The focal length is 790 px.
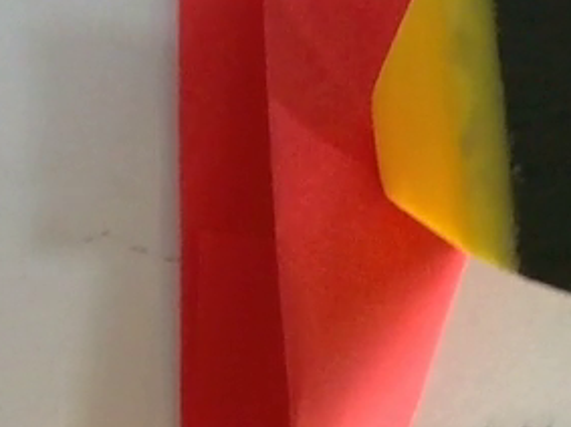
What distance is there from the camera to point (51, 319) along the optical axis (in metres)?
0.099

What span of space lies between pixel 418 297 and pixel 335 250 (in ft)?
0.052

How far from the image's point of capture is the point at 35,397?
9.6cm

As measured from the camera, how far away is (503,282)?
0.133m

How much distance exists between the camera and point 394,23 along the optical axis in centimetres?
12.8

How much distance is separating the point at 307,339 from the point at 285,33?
4.5 cm

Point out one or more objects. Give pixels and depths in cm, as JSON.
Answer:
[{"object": "folded paper", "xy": [239, 228], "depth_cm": 11.2}]

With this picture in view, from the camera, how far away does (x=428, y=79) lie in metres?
0.085

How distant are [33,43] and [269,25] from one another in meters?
0.034

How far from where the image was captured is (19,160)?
3.99 inches

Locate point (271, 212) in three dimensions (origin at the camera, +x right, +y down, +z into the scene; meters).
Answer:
(-0.002, 0.000, 0.115)

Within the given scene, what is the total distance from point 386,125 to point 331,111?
1.9 cm

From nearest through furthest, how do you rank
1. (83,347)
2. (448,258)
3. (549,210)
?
(549,210)
(83,347)
(448,258)

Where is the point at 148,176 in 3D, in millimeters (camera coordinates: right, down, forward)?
(-18, -5, 108)

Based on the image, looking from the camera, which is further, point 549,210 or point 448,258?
point 448,258

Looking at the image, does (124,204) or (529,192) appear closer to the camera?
(529,192)

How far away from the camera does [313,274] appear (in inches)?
4.53

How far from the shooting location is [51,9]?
10.7 cm
